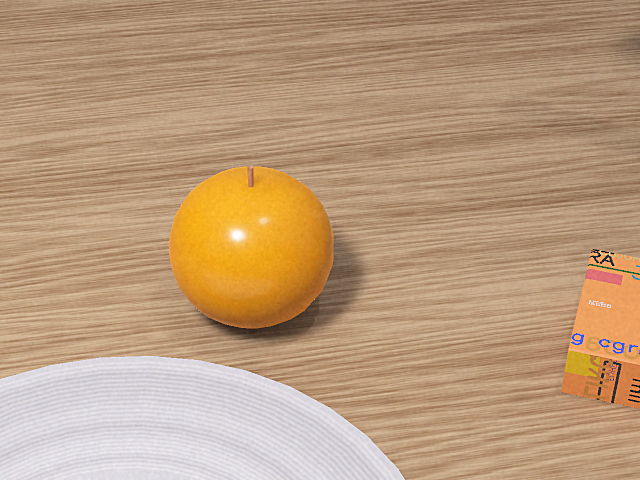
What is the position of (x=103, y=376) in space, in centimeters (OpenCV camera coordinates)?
(-9.2, 5.8, 59.1)

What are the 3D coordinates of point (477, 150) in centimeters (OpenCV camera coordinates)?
(8.5, -4.9, 75.6)

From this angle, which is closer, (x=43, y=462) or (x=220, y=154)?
(x=43, y=462)

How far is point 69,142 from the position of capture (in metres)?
0.755

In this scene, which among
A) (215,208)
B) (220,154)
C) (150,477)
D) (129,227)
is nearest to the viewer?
(150,477)

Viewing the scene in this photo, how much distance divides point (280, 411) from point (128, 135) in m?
0.241

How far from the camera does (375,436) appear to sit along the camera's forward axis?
0.589 m

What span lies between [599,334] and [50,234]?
0.273m

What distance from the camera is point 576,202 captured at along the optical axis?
2.363ft

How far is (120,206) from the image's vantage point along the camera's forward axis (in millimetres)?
711

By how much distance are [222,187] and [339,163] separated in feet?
0.471

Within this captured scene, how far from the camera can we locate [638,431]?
59.4 centimetres

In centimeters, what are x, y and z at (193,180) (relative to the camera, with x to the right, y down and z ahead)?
(-6.6, -3.1, 73.0)

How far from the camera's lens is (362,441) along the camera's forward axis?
0.561 meters

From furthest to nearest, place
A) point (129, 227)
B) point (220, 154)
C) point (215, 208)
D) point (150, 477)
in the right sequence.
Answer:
point (220, 154) > point (129, 227) > point (215, 208) > point (150, 477)

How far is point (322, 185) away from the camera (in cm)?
72.8

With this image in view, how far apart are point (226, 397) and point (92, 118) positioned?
247 millimetres

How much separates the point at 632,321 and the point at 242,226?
17.5cm

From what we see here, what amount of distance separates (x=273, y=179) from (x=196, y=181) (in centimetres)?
12.0

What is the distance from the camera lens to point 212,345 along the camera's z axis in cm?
63.1

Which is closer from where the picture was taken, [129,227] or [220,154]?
[129,227]

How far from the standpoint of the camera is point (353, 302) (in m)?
0.656

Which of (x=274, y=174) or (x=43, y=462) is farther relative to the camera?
(x=274, y=174)
